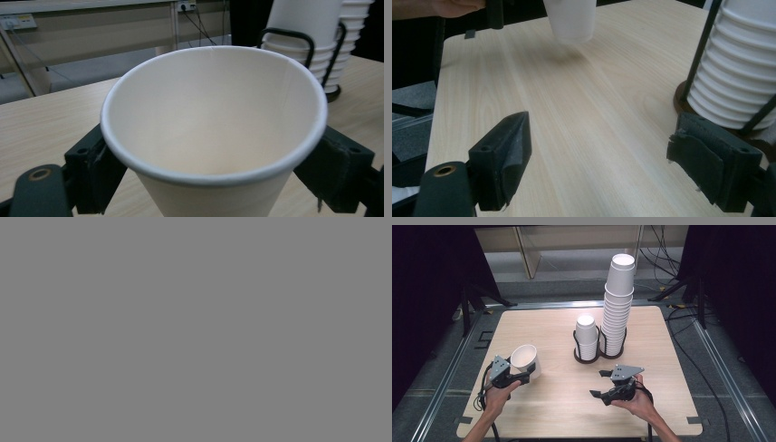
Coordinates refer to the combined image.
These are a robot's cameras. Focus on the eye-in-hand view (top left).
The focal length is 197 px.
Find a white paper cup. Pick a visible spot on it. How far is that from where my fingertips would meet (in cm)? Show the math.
Where the fingertips would meet: at (208, 121), depth ≈ 11.4 cm
White paper cup: at (213, 131), depth ≈ 11.9 cm
Forward = object depth − fingertip depth = 11.9 − 11.4 = 0.5 cm
Right of the fingertips ≈ 0.3 cm
Down from the fingertips ≈ 0.6 cm
Straight-line distance = √(forward² + right² + down²) = √(0.5² + 0.3² + 0.6²) = 0.8 cm
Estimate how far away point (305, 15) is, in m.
0.213
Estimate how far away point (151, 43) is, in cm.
168.4
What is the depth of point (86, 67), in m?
2.183
